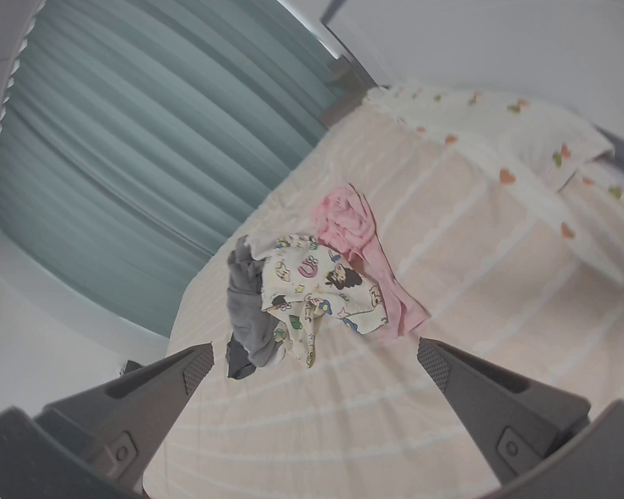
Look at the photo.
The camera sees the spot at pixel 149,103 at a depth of 0.985 meters.
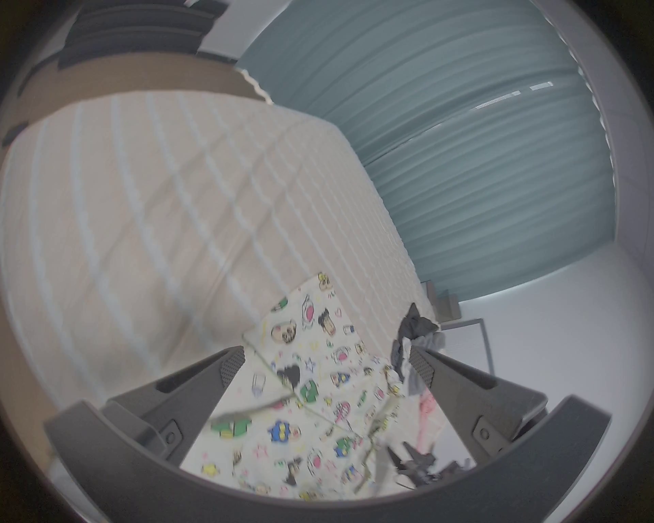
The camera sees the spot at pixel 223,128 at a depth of 0.303 meters.
